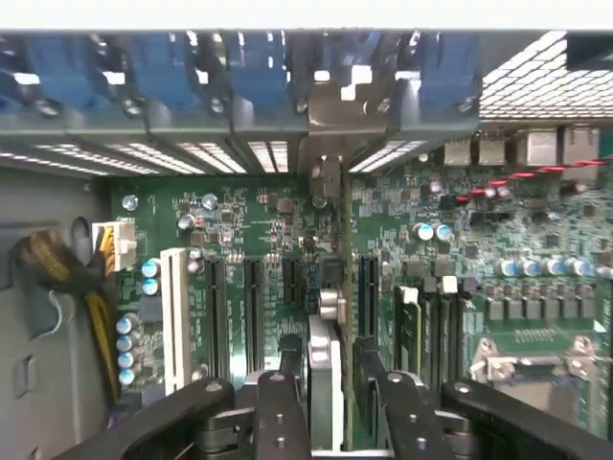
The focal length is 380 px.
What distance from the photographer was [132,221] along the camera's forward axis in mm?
198

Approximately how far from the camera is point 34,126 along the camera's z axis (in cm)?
9.0

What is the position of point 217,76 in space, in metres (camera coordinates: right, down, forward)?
(-0.021, -0.038, 0.089)

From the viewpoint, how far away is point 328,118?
0.09m

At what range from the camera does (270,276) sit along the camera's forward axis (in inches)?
7.99

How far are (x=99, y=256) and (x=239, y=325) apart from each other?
0.259 ft

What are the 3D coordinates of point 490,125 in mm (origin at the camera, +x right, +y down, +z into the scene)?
(85, -50, 172)

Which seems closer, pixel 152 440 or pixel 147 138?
pixel 152 440

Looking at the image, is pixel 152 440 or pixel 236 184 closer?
pixel 152 440

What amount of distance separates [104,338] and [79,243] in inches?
1.96

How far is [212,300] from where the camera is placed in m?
0.20

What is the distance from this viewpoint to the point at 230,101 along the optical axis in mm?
91

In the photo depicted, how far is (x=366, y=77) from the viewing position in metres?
0.09

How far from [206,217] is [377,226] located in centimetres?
9.2

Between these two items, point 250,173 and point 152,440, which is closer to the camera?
point 152,440

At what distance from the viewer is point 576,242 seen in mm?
208

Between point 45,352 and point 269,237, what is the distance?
0.11 m

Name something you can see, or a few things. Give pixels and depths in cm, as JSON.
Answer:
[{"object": "short black connector strip", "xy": [290, 283], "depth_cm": 20.1}, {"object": "gpu", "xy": [324, 383], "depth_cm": 11.9}]
